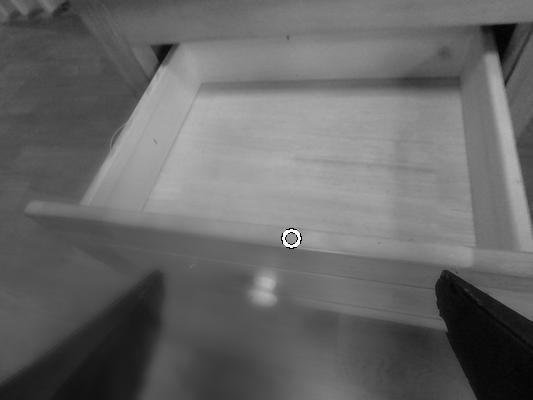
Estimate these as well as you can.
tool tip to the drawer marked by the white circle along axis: 8.8 centimetres
